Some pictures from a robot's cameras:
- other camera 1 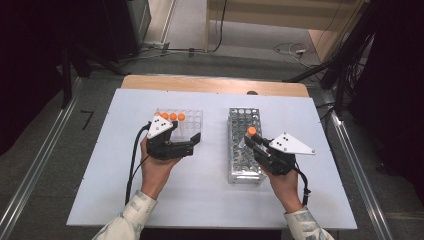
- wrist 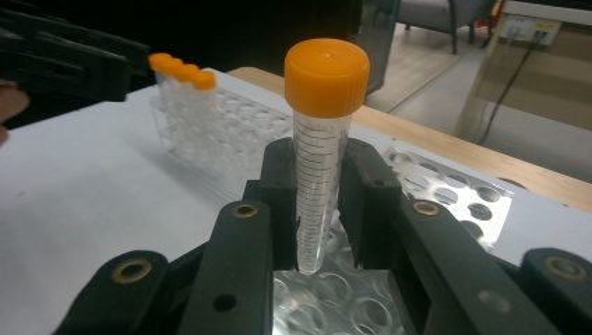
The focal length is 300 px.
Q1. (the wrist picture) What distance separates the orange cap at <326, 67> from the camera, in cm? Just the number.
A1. 6.4

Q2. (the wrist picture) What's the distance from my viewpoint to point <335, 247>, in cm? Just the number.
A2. 18.5

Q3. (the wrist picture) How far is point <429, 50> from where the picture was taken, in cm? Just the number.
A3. 313.1

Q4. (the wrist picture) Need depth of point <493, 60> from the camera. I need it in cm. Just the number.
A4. 127.2

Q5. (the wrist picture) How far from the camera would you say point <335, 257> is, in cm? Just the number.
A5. 17.9

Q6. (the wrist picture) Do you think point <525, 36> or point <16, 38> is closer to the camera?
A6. point <16, 38>

